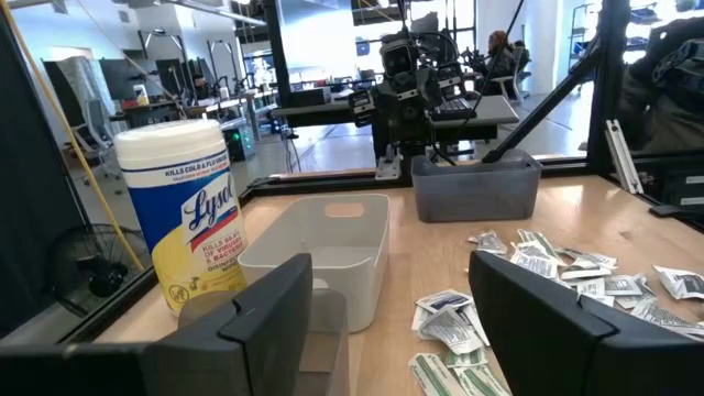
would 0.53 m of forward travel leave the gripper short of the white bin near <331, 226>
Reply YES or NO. NO
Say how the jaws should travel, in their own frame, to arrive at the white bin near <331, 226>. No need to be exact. Shift 5 cm left, 15 cm down and 38 cm forward.
